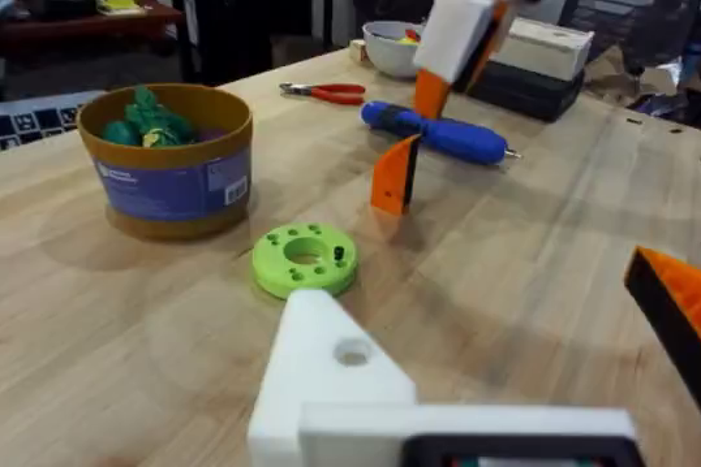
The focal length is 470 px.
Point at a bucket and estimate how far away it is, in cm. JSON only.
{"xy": [176, 186], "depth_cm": 38.4}
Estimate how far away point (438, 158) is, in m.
0.628
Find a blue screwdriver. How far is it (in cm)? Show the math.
Location: (465, 141)
Edge pixels: (361, 115), (519, 155)
Apparent size = sqrt((519 - 361)**2 + (155 - 115)**2) = 163 px
Real size ~ 22.6 cm
Distance from the camera = focal length * real size / apparent size = 470 * 22.6 / 163 = 65.2 cm
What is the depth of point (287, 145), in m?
0.603
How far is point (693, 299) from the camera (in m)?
0.171
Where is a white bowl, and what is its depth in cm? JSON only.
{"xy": [391, 55], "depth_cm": 81.5}
